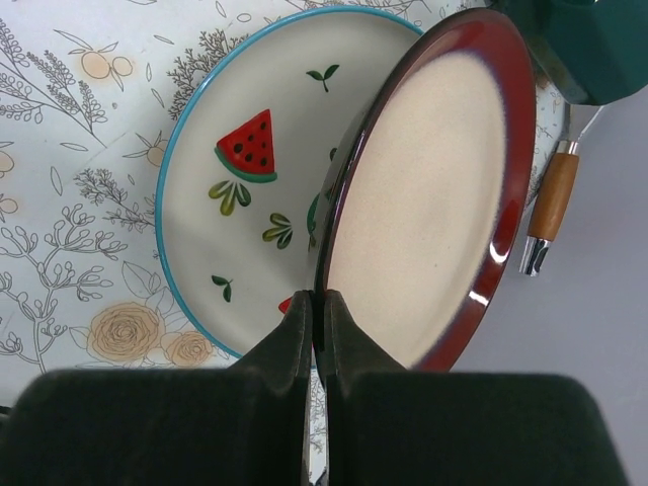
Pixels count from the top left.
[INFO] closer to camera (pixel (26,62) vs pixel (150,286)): pixel (26,62)
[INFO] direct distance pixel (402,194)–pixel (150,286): 149 mm
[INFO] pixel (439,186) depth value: 211 mm
